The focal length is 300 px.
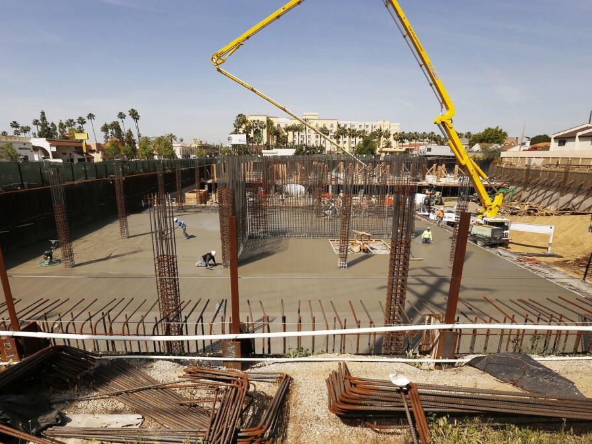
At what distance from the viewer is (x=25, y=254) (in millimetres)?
14898

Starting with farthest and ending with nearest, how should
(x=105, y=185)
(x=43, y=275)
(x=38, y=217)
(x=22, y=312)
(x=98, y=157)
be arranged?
(x=98, y=157)
(x=105, y=185)
(x=38, y=217)
(x=43, y=275)
(x=22, y=312)

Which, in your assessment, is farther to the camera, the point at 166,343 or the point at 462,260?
the point at 166,343

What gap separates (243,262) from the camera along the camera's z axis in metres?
14.5

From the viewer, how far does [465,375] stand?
16.1 ft

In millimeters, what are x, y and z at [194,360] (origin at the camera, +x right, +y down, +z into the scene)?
(-1761, 2398, 5194)

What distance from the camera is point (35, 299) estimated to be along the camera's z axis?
1017 cm

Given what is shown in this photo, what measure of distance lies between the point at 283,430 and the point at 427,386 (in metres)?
1.96

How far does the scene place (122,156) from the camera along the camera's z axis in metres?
68.0

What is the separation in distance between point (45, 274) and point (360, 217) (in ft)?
57.5

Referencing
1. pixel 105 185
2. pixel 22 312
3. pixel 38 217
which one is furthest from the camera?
pixel 105 185

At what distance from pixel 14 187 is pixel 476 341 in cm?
2247

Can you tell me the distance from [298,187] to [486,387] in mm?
24432

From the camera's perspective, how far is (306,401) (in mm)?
4280

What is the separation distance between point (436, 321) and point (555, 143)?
199ft

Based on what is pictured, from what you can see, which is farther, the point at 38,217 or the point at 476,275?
the point at 38,217

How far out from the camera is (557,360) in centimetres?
532

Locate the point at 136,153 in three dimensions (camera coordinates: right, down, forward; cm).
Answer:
(-3830, -1638, 7180)

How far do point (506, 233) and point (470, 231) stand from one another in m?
1.79

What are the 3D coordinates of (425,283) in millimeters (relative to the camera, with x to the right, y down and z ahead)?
(5293, 2502, 12467)

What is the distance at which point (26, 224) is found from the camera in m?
16.3

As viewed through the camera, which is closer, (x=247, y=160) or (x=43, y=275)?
(x=43, y=275)

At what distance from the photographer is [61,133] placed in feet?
256
